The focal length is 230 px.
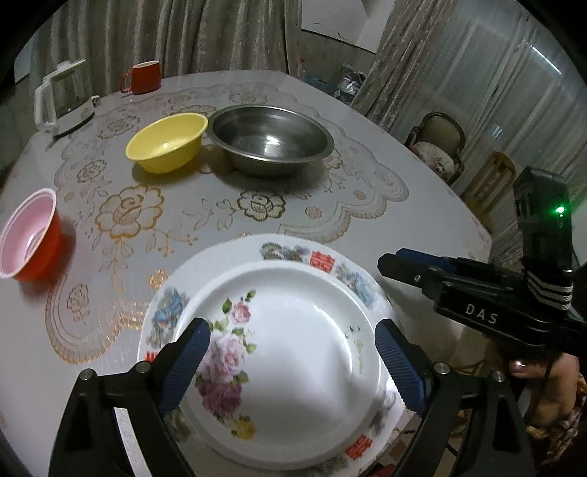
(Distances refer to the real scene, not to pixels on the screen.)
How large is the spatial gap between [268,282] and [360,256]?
0.396ft

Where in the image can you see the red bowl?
(28, 235)

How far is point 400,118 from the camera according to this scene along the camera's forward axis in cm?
184.1

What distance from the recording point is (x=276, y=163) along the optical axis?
8.79 inches

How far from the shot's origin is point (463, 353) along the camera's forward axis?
0.671 ft

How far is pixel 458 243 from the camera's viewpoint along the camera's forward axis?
0.323 metres

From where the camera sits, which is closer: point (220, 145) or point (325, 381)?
point (325, 381)

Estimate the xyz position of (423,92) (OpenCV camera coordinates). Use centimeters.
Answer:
(134.6, -165.1, 149.5)

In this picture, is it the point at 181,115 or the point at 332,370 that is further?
the point at 181,115

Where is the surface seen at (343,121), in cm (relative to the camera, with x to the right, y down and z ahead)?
(13.0, -33.1, 46.7)

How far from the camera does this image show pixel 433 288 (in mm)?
120

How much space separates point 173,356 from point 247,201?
204 millimetres

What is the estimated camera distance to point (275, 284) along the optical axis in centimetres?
17.9

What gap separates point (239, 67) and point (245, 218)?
181.4cm

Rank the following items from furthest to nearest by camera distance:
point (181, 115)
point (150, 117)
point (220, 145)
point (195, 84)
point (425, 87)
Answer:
point (425, 87), point (195, 84), point (150, 117), point (181, 115), point (220, 145)

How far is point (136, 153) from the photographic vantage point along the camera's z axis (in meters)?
0.218

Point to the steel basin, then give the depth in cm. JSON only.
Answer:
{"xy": [270, 139], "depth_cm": 31.6}

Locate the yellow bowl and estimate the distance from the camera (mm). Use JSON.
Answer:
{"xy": [167, 141], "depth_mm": 270}

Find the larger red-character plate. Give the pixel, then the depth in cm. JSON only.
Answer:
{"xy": [323, 261], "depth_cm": 18.2}

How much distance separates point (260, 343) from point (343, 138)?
0.419m

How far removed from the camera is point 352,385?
0.480 ft
